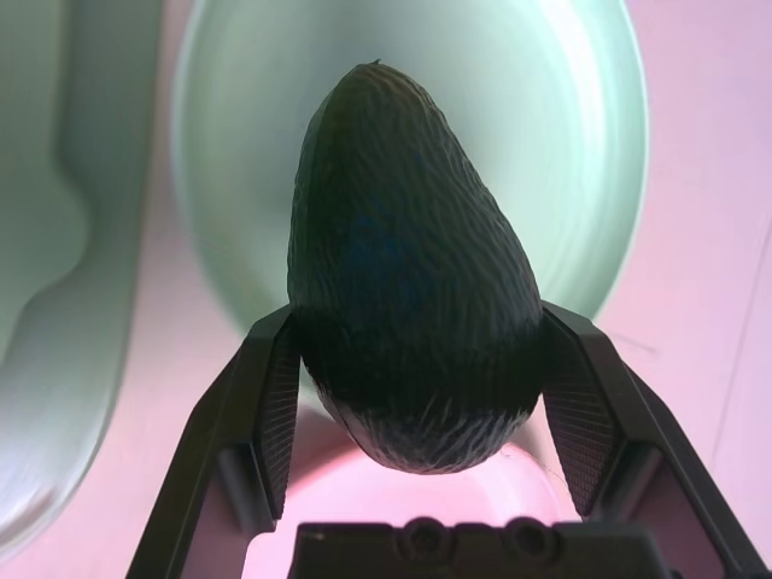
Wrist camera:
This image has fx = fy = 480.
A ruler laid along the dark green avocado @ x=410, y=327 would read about 77 mm.
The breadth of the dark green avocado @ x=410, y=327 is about 50 mm.
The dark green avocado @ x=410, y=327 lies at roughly 85 mm from the camera.
